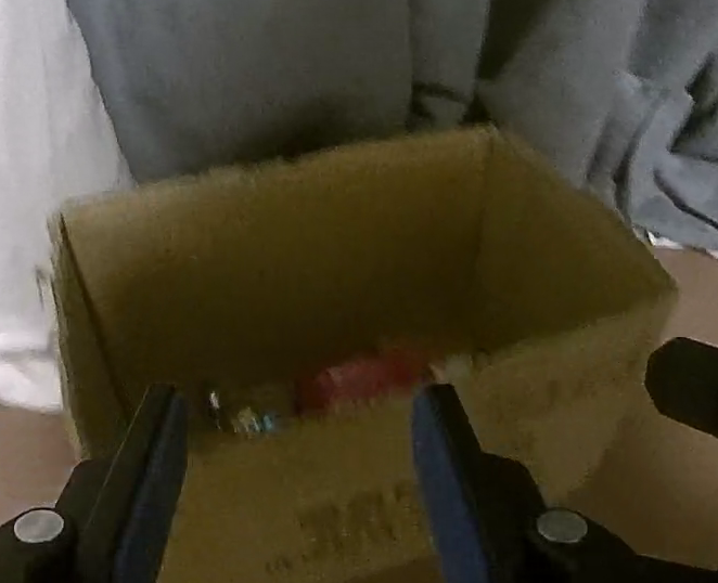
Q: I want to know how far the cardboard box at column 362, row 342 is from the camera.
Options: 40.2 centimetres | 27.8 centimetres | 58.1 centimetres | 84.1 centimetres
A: 40.2 centimetres
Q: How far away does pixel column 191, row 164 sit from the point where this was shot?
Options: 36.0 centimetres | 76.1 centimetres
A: 36.0 centimetres
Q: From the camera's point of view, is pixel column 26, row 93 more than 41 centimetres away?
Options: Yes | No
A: No
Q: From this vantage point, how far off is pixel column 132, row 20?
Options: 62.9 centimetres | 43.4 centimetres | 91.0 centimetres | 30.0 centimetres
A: 30.0 centimetres
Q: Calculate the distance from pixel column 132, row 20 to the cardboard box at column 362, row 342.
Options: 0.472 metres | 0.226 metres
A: 0.226 metres
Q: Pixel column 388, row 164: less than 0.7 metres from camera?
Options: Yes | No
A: Yes
